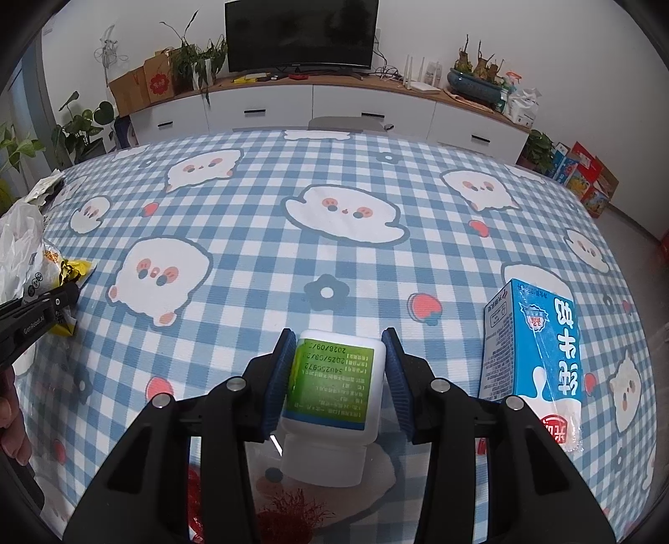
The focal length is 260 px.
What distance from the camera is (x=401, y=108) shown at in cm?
100.8

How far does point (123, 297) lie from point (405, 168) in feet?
1.037

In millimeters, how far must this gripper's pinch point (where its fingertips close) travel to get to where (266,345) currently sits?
52

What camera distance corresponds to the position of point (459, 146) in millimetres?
1128

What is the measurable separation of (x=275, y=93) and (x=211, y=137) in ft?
3.011

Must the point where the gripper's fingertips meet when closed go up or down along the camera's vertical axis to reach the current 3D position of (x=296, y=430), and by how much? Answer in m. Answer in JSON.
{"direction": "down", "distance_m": 0.023}

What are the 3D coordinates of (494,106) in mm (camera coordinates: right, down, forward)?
(820, -888, 986)

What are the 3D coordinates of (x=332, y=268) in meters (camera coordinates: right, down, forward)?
(-0.007, -0.003, 0.187)

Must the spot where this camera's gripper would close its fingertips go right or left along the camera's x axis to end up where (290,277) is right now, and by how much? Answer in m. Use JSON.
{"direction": "left", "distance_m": 0.037}

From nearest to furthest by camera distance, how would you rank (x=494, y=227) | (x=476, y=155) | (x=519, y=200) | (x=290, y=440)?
(x=290, y=440) → (x=494, y=227) → (x=519, y=200) → (x=476, y=155)

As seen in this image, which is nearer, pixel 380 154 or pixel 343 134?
pixel 380 154

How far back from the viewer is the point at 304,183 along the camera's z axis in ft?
0.808

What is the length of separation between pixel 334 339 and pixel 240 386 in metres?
0.047

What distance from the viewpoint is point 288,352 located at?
9.5 cm

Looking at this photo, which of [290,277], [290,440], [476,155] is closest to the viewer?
[290,440]

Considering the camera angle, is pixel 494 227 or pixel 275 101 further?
pixel 275 101

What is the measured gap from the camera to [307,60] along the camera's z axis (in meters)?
0.940

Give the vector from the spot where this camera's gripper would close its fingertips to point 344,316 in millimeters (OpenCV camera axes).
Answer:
(1, -8, 37)

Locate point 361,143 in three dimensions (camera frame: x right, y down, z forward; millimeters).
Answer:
(26, -168, 307)

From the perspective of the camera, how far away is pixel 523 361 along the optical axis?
10.9cm

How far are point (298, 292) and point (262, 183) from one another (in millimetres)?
135

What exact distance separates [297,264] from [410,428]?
14.5 cm

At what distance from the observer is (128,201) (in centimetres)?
22.6

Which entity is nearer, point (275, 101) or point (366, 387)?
point (366, 387)

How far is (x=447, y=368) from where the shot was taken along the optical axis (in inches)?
5.83

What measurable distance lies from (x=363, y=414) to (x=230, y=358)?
9.4cm

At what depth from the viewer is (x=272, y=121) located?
1.093 m
